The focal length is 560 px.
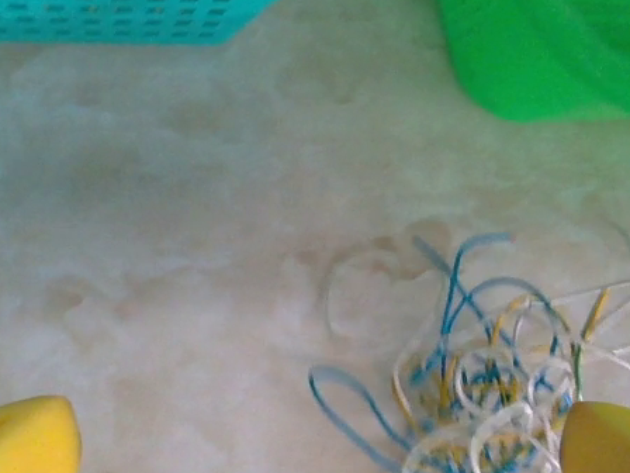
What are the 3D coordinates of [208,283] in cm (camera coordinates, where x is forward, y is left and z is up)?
(22.1, 4.2, -1.9)

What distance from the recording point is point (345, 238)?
242 millimetres

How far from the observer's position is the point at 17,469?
78 mm

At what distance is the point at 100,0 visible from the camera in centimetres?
17.2

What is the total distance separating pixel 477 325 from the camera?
253 mm

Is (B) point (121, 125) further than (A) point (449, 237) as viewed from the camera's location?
No

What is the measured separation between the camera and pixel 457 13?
25.4cm

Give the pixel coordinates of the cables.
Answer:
[508, 397]

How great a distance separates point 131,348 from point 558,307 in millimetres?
197

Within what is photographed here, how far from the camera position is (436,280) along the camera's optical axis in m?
0.251

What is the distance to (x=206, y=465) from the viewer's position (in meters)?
0.208

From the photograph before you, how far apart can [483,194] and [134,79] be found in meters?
0.167

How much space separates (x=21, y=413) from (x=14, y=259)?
13.6 centimetres

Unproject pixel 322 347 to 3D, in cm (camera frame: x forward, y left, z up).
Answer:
(23.0, -0.3, -4.5)

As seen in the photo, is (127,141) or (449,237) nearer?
(127,141)

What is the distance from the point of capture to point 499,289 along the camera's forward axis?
0.854 ft

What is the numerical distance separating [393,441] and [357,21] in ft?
0.630

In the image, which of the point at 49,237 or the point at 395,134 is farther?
the point at 395,134
